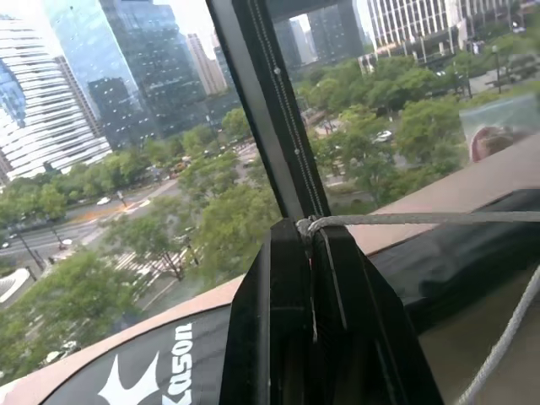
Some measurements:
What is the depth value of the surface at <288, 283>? 6.9 cm
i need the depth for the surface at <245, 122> 90.1 cm
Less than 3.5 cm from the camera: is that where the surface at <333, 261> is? nope
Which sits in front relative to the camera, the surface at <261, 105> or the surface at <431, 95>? the surface at <261, 105>
